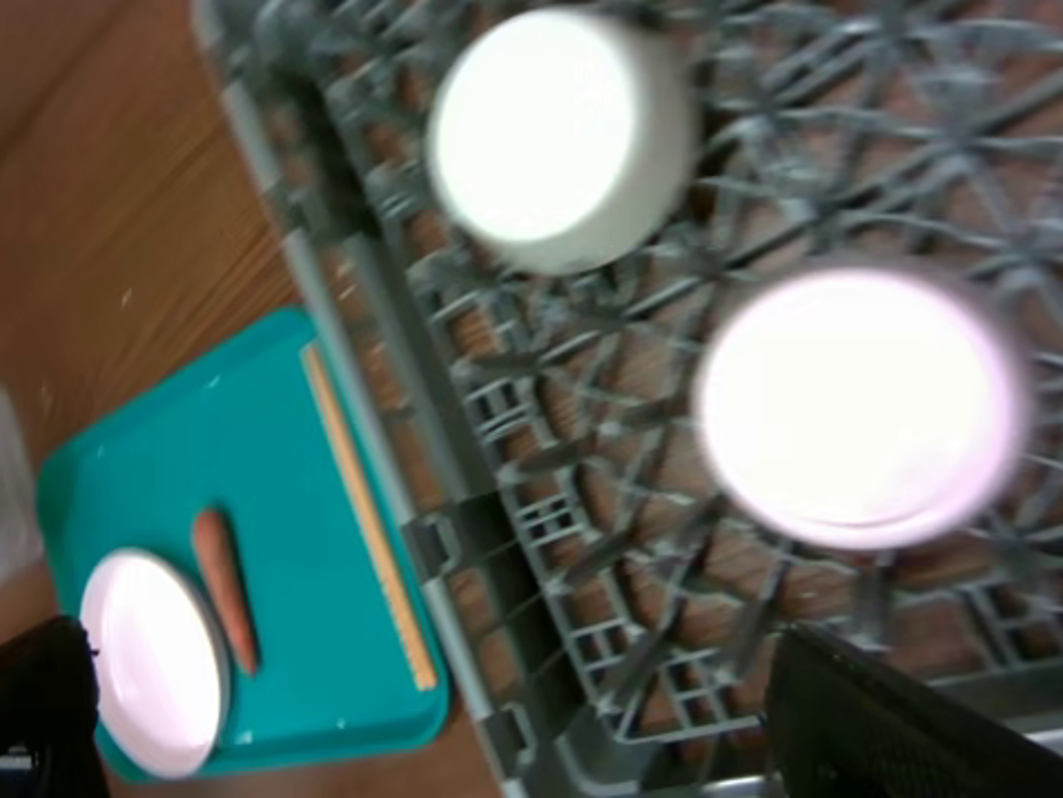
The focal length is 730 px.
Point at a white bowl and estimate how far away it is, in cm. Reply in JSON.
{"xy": [564, 125], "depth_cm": 29.6}
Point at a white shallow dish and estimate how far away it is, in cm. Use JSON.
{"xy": [154, 634], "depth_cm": 61.9}
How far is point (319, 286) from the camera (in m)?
0.371
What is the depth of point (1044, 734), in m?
0.249
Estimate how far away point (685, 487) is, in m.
0.363
